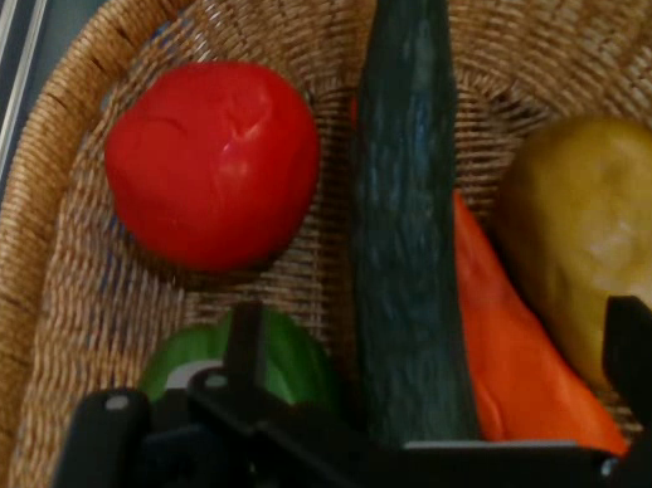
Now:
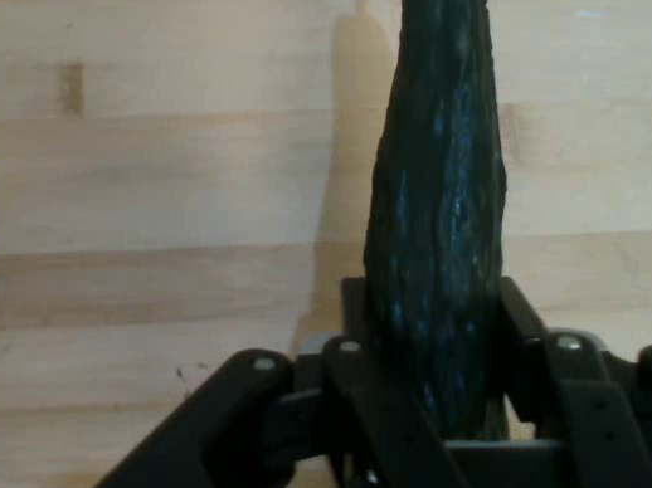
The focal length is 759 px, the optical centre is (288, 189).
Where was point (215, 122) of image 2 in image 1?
out of view
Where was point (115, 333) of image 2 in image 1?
out of view
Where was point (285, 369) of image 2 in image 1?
on the gripper
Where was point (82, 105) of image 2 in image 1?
out of view
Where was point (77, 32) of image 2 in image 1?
out of view
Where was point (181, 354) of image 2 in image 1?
out of view
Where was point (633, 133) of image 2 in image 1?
out of view
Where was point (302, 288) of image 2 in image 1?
out of view
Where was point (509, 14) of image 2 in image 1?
out of view
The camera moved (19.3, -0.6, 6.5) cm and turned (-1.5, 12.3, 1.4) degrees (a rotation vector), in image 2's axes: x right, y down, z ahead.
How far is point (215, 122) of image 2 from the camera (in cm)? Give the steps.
Same point in image 1: out of view, so can't triangulate
Estimated depth ≈ 27.1 cm
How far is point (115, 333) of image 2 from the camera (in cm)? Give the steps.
Same point in image 1: out of view, so can't triangulate
Estimated depth ≈ 24.5 cm
